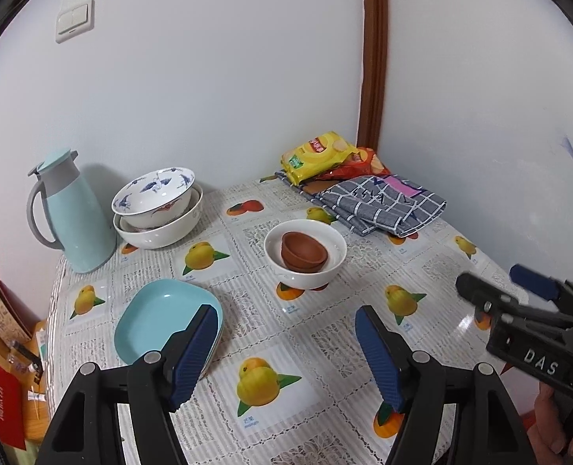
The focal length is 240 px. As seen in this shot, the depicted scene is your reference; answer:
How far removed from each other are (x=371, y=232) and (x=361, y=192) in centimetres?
10.3

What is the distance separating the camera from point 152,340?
10.39 inches

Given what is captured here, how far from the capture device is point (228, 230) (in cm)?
45.7

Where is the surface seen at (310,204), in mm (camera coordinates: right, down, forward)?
(54, -63, 540)

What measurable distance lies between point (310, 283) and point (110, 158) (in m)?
0.49

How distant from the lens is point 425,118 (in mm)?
556

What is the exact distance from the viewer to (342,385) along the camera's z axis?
239 millimetres

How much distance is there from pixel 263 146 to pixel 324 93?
0.24 meters

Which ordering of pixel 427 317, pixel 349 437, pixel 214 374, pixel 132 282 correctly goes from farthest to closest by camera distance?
pixel 132 282
pixel 427 317
pixel 214 374
pixel 349 437

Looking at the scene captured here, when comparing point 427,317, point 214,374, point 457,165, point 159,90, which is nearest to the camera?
point 214,374

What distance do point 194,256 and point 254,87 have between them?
42.2cm

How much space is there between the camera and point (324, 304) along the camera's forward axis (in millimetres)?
335

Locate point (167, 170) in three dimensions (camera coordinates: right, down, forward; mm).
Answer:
(-261, -141, 478)

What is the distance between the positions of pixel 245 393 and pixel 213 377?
0.05 m

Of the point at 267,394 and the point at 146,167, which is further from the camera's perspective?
the point at 146,167

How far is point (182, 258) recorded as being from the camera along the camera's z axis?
1.297 feet

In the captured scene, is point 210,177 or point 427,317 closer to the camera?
point 427,317

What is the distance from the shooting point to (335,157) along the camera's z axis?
55.7cm

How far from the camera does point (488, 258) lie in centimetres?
39.9

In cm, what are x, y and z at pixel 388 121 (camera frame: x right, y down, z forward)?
(33.2, -36.8, 68.5)

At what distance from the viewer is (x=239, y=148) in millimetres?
583

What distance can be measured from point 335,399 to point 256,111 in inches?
23.92

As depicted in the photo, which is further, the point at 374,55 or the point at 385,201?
the point at 374,55
